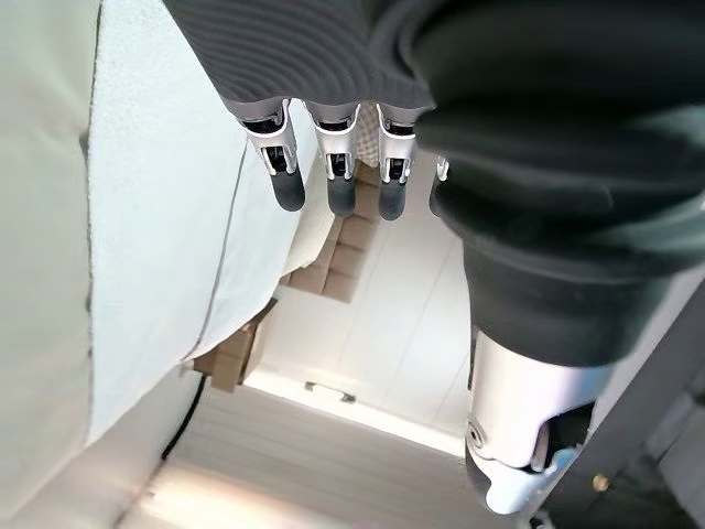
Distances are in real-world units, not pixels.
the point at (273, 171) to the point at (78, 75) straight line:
37.4 centimeters
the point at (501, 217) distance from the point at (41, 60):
46.7 centimeters
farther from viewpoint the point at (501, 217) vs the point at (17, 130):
The point at (17, 130)
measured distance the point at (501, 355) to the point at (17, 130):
46.4 centimeters
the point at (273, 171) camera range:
15.4 centimeters
